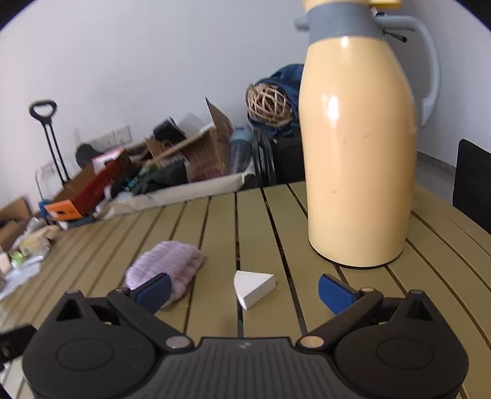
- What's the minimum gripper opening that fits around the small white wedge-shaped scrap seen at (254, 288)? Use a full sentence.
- From the image, the width of the small white wedge-shaped scrap seen at (254, 288) is estimated at 3.7 centimeters.
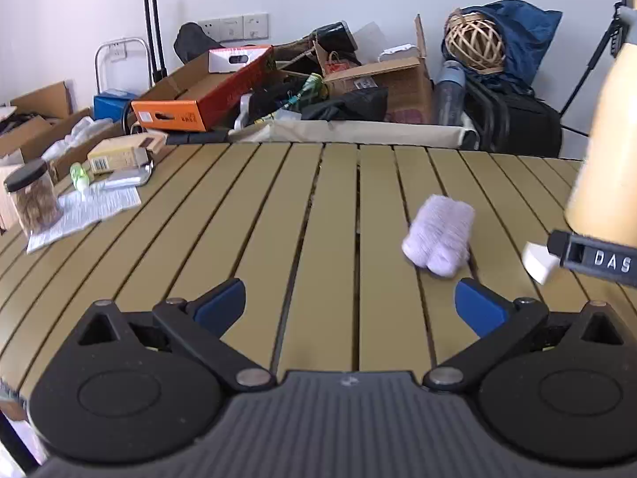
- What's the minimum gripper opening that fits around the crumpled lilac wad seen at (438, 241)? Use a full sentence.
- From the image, the width of the crumpled lilac wad seen at (438, 241) is estimated at 6.0 centimeters.
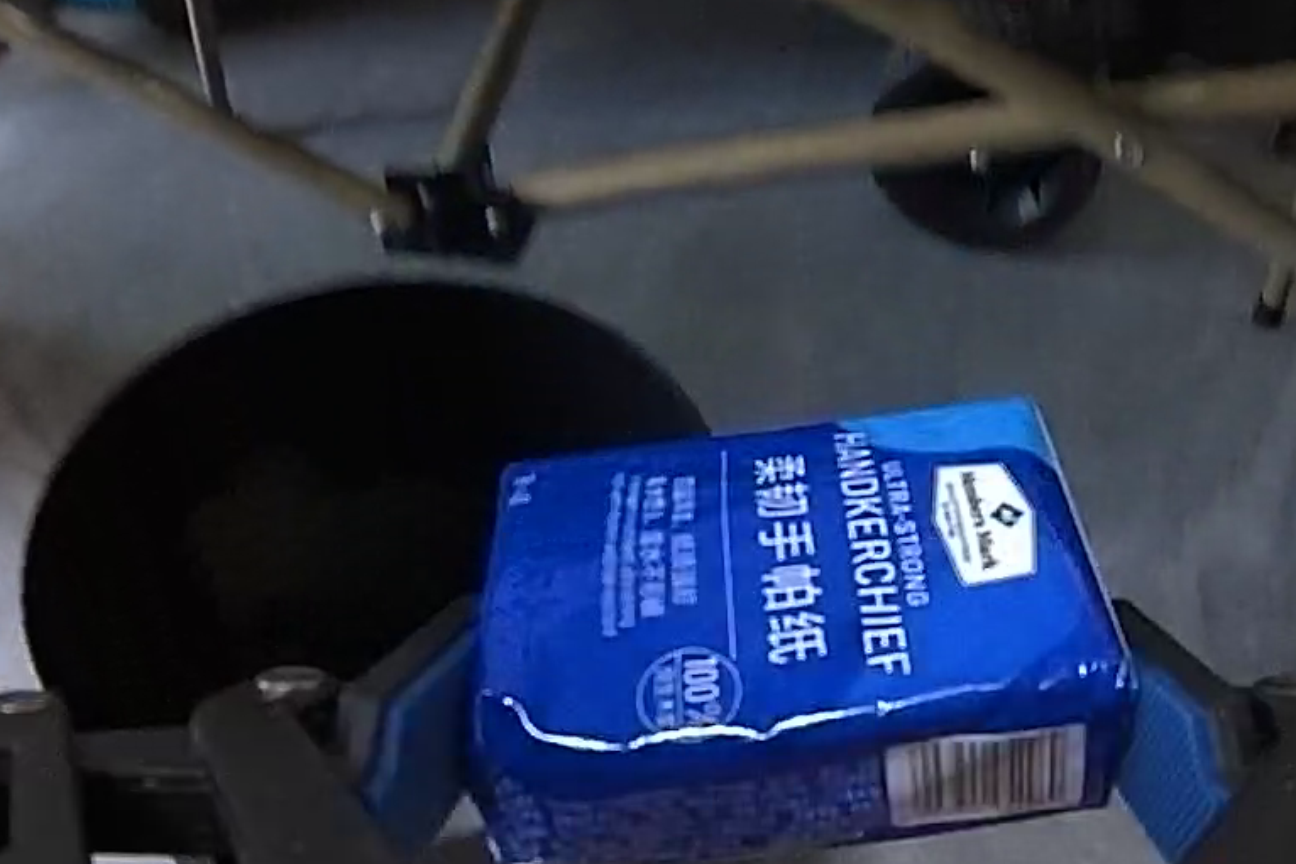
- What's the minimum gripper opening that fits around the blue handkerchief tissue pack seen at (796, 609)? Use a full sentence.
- From the image, the width of the blue handkerchief tissue pack seen at (796, 609) is estimated at 6.4 centimeters.
